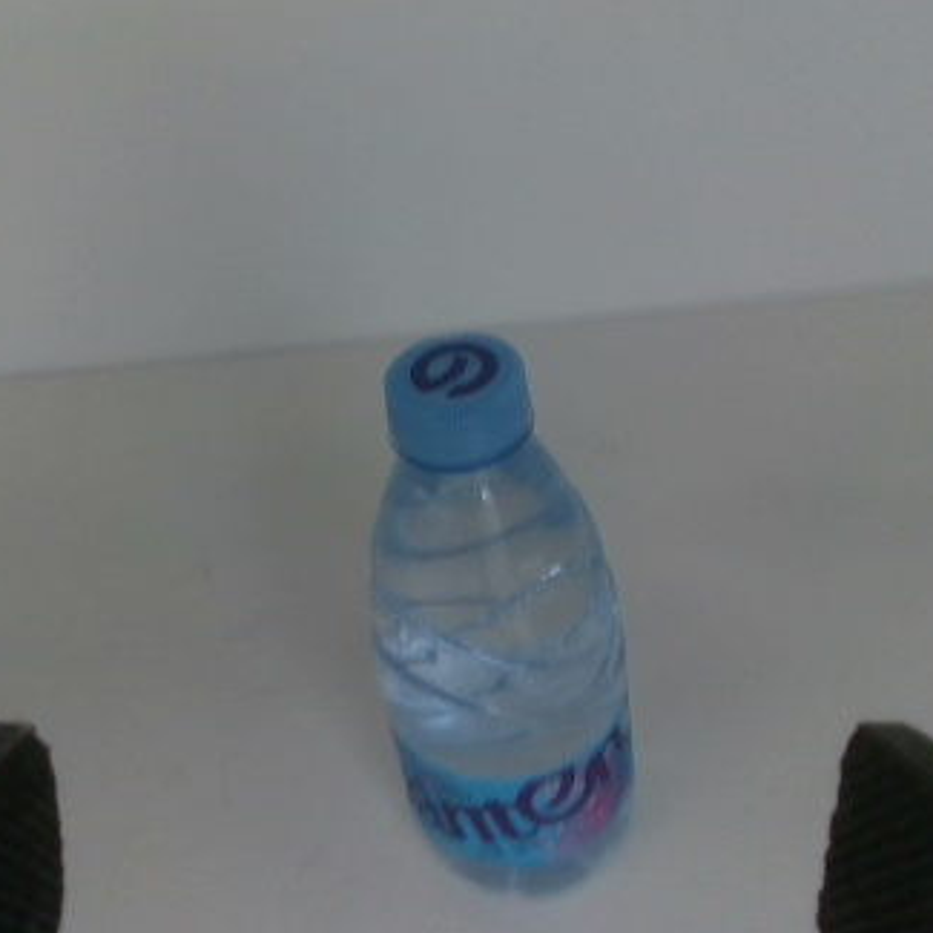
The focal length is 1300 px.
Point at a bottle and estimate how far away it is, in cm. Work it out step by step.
Pixel: (506, 638)
Edge pixels: (371, 624), (619, 597)
Apparent size = sqrt((619 - 371)^2 + (624 - 597)^2) = 249 px
Physical size: about 6.0 cm
Depth = focal length * physical size / apparent size = 1300 * 6.0 / 249 = 31.3 cm
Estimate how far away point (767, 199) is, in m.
0.521
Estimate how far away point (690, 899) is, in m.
0.357
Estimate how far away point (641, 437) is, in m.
0.508
